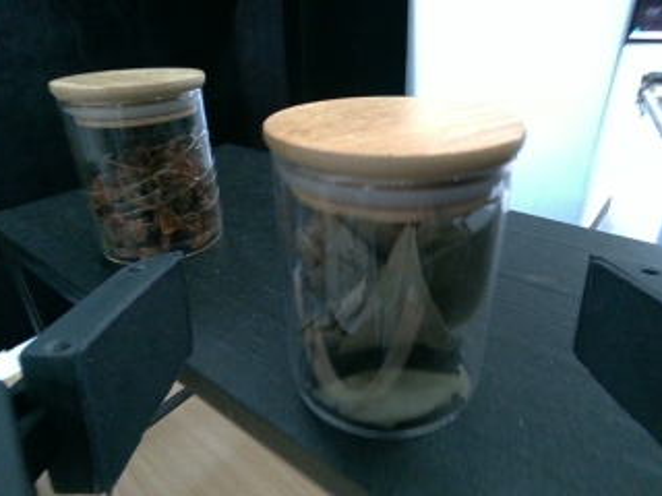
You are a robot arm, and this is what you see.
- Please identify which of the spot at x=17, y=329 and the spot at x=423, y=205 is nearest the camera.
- The spot at x=423, y=205.
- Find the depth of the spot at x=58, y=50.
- Around 104.5 cm.
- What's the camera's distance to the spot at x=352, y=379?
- Around 12.7 cm.
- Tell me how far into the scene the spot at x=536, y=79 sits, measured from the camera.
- Around 152.2 cm.
